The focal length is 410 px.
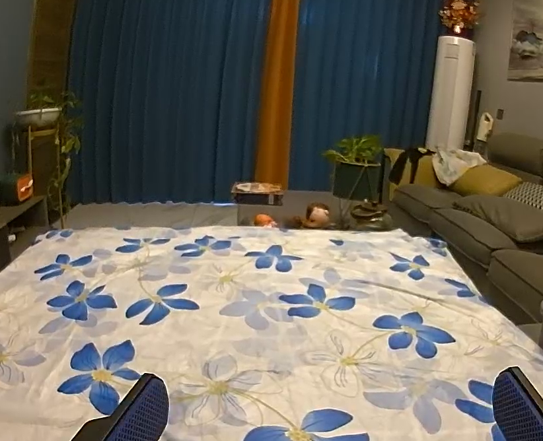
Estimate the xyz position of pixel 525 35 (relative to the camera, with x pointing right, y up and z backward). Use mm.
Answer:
(1927, 1558, -2495)

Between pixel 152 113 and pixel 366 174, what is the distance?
89.86 inches

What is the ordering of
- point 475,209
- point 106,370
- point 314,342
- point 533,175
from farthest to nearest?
point 533,175, point 475,209, point 314,342, point 106,370

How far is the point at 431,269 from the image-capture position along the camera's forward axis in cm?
62.8

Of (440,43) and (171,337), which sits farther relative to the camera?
(440,43)

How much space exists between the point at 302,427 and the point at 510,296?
1490 mm

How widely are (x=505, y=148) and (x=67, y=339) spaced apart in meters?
3.013

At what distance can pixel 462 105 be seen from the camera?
310.1 centimetres

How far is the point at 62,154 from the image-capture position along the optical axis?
7.203 feet

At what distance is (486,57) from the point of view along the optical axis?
3041 millimetres

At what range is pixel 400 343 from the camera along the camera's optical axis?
405mm

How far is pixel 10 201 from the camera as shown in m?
1.813

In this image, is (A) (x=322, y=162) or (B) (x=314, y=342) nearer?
(B) (x=314, y=342)

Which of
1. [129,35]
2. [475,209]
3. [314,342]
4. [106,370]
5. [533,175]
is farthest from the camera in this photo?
[129,35]

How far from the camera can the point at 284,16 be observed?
10.105ft

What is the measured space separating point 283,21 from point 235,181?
4.670 feet

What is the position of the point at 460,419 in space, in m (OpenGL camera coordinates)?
(0.154, -0.165, -0.278)

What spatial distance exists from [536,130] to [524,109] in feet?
0.753

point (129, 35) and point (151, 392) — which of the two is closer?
point (151, 392)

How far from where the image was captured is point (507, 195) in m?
2.114

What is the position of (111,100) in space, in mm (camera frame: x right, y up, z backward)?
(-1361, 1023, -3117)

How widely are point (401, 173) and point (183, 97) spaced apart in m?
1.839

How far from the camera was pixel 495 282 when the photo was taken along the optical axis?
1538 mm
